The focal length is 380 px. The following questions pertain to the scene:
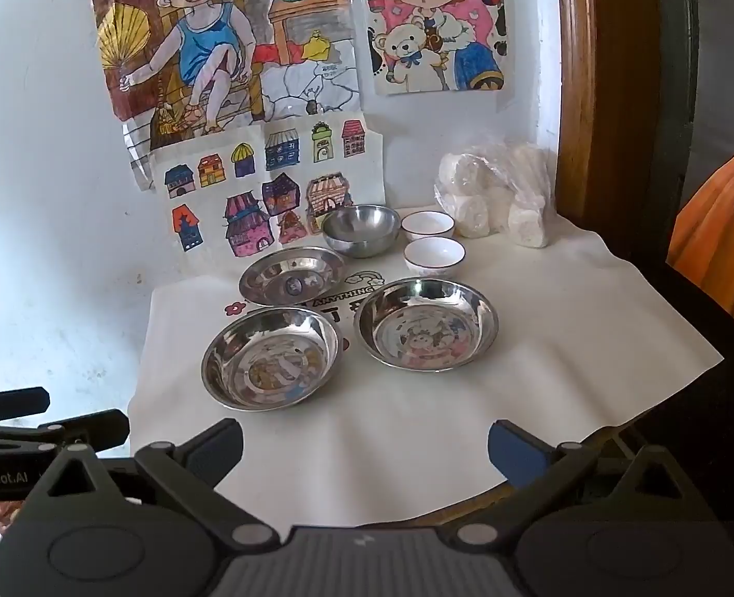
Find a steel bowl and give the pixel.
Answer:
(361, 229)

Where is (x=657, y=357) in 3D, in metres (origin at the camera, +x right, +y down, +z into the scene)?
(0.370, 0.066, 0.381)

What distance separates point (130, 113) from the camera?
44.1 cm

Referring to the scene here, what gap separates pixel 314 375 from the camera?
0.417m

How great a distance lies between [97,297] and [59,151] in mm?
283

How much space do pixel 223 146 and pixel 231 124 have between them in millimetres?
38

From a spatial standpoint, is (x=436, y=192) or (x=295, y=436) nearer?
(x=295, y=436)

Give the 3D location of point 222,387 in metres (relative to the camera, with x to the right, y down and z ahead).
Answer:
(-0.164, 0.098, 0.404)

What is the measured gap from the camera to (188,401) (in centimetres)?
41.0

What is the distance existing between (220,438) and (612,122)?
75.9 cm

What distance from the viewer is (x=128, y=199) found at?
1.706 feet

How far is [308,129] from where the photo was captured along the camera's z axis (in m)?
0.564

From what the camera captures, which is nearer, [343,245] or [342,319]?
[342,319]

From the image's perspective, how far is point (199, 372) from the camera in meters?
0.446

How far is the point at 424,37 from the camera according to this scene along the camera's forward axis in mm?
524

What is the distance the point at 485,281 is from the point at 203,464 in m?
0.504

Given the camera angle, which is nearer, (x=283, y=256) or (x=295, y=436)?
(x=295, y=436)

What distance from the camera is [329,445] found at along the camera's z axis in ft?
1.153
